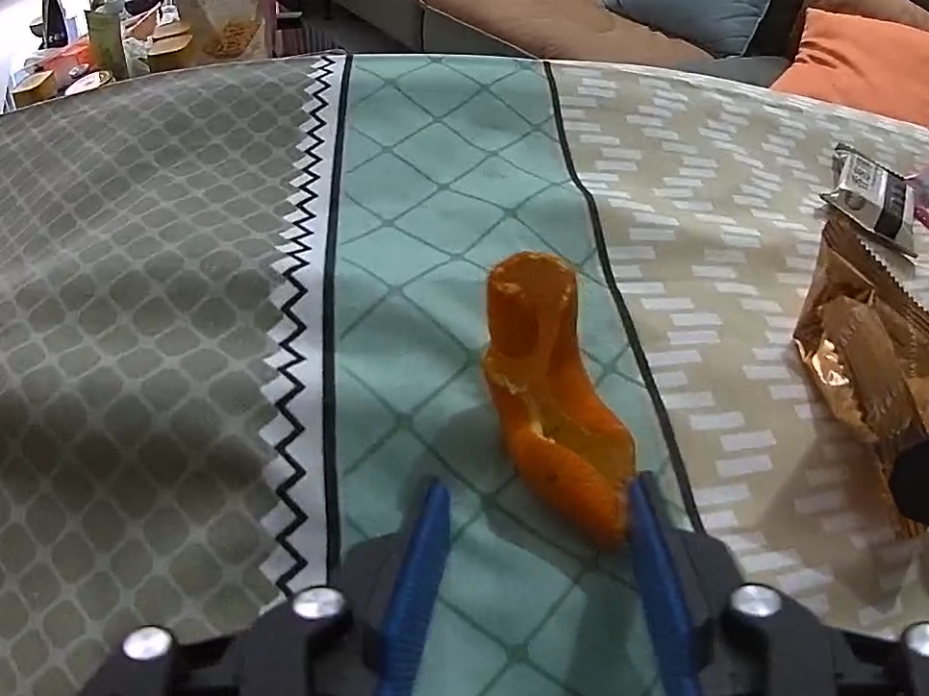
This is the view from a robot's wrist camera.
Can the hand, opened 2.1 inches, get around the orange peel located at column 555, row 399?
Yes.
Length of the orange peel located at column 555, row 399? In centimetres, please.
close to 6.7 centimetres
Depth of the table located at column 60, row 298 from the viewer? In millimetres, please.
121 millimetres, roughly.
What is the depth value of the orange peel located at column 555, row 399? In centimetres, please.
The depth is 13.5 centimetres.
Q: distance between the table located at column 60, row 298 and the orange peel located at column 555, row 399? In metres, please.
I'd say 0.137 metres.
